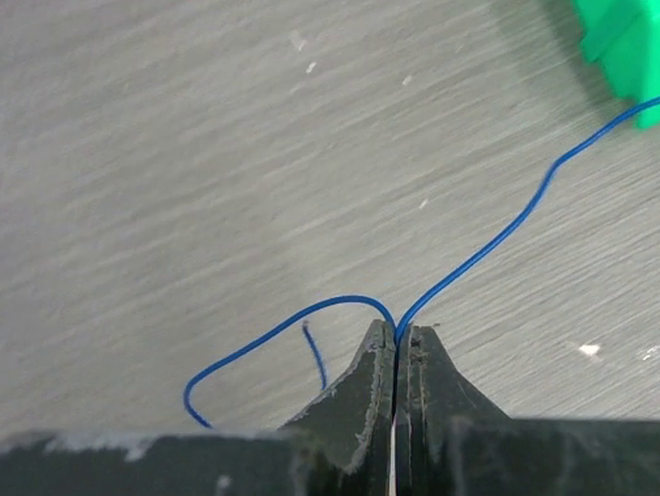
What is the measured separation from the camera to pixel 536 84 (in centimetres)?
32.2

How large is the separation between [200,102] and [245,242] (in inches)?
3.27

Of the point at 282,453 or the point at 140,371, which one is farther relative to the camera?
the point at 140,371

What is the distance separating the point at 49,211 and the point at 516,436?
0.343 metres

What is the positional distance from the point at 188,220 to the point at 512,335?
192mm

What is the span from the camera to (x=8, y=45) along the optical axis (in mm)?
344

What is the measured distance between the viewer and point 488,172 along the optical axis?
31.9 centimetres

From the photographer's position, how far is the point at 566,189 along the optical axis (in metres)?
0.315

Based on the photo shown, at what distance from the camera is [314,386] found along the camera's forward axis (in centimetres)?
31.3

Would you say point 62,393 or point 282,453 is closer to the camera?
point 282,453

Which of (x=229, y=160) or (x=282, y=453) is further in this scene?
(x=229, y=160)

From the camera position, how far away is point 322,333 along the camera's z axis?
0.316 m

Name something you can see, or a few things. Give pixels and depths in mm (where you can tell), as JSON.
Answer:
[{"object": "blue cable", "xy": [541, 186]}, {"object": "green tray", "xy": [633, 42], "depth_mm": 273}]

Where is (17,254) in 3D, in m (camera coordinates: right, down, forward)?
(-0.166, 0.004, 0.331)

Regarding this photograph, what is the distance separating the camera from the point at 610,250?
1.015ft

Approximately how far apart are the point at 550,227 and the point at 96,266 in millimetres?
254

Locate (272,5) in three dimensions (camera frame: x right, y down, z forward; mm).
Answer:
(-32, -139, 337)

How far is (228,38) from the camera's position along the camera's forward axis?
337mm
